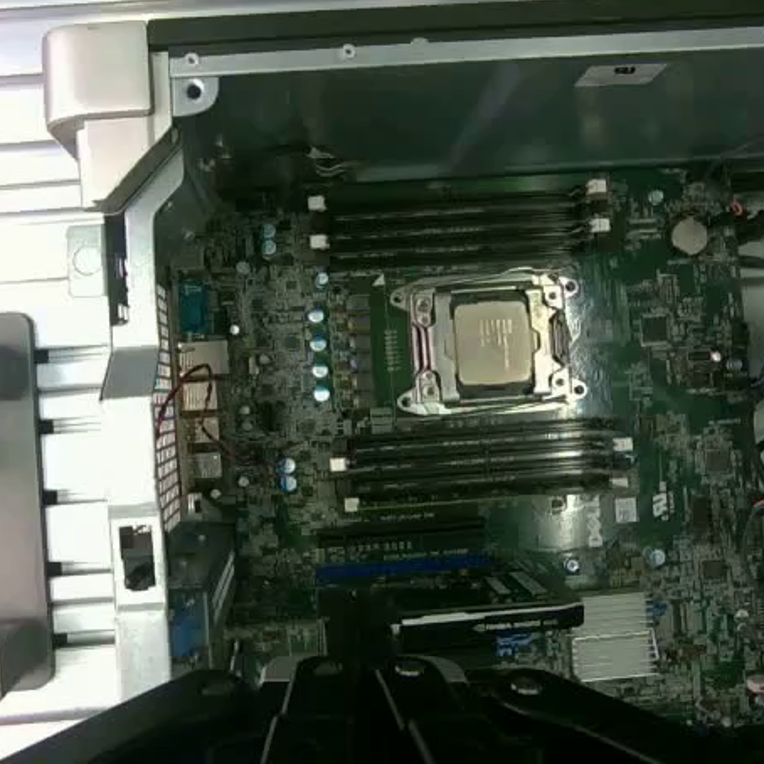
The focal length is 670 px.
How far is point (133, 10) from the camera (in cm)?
38.0
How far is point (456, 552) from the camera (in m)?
0.354
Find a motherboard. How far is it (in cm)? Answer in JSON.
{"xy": [463, 401], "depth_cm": 35.4}
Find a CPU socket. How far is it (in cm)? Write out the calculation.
Pixel: (490, 335)
Endpoints: (411, 348), (568, 337)
Size in the image = √((568 − 411)² + (348 − 337)²) = 157 px
Real size ≈ 8.5 cm
Distance = focal length × real size ÷ size in the image = 670 × 8.5 ÷ 157 = 36.3 cm
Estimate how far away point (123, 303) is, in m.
0.222
